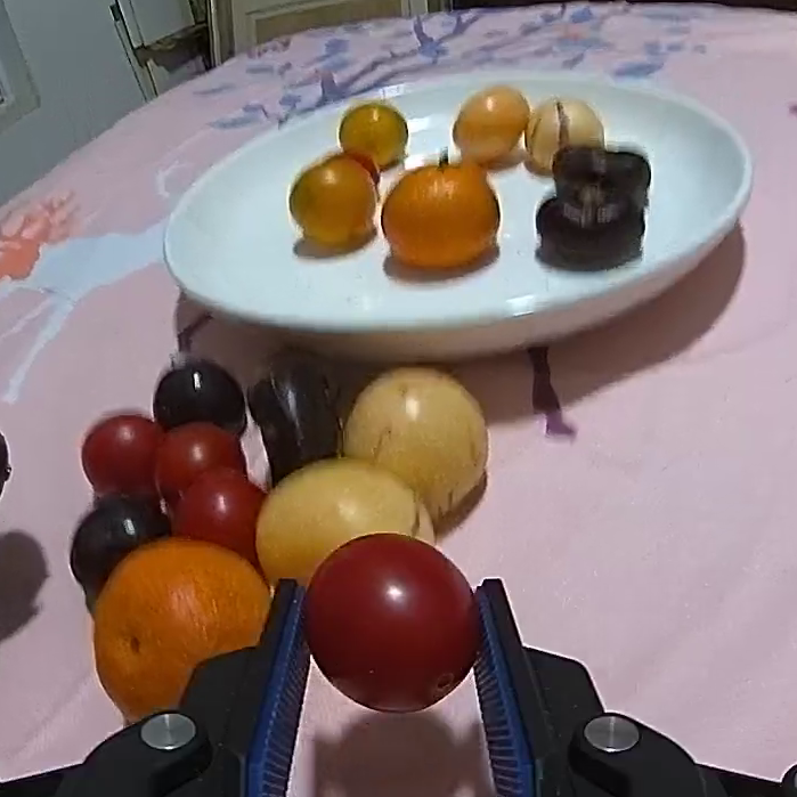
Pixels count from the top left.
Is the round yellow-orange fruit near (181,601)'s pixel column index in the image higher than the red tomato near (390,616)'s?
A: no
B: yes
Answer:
A
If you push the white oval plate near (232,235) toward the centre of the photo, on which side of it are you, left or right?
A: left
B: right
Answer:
A
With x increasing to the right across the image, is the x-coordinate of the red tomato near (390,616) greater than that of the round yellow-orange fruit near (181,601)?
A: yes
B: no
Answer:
A
